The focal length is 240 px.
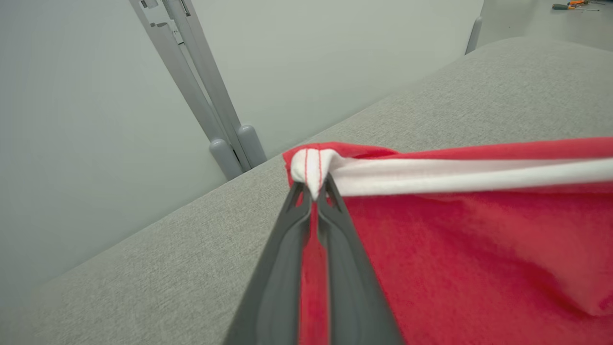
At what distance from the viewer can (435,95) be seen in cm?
32.2

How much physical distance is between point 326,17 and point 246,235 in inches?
18.57

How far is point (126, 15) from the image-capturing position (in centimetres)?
32.2

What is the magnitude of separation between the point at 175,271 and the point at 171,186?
37.5 centimetres

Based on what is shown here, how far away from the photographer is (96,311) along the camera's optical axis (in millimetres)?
167

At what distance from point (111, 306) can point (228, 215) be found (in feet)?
0.350

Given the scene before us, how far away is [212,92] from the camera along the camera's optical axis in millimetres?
451

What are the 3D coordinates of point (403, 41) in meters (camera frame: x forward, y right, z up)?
(0.633, 0.269, 0.339)

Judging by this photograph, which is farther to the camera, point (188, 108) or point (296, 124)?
point (296, 124)

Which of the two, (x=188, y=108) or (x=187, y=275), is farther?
(x=188, y=108)

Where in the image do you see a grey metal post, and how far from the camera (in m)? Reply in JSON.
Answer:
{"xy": [211, 96], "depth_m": 0.453}

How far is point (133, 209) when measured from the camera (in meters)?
0.484

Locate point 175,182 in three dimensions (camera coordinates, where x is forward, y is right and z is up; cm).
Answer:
(50.4, -28.1, -3.8)

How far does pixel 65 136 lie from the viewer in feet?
1.169

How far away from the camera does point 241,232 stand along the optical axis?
200 millimetres

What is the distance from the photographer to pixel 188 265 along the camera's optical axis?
184 millimetres

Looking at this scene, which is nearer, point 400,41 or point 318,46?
point 318,46

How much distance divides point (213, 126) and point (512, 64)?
538mm
